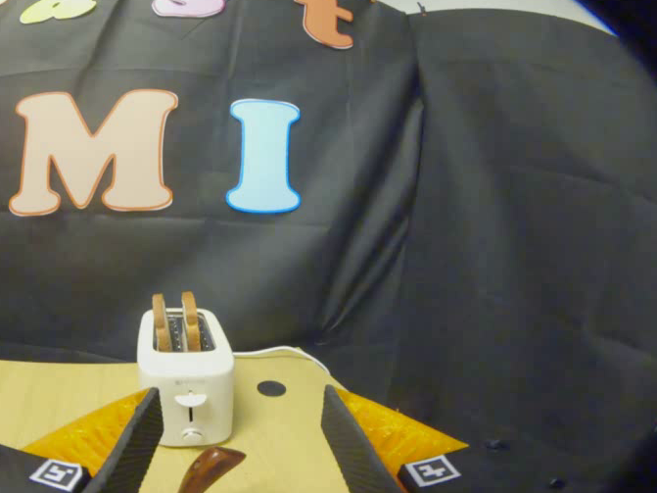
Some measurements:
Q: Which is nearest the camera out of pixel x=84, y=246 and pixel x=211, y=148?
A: pixel x=84, y=246
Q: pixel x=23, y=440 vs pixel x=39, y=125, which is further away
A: pixel x=39, y=125
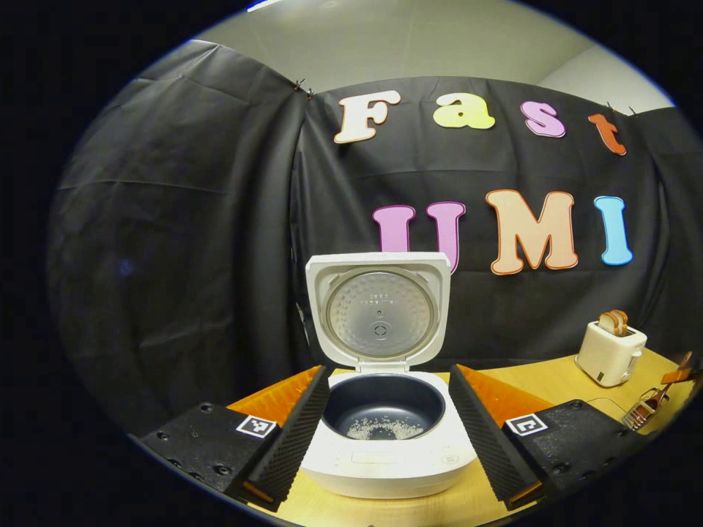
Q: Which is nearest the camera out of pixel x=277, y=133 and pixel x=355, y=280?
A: pixel x=355, y=280
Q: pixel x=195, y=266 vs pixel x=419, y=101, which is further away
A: pixel x=419, y=101
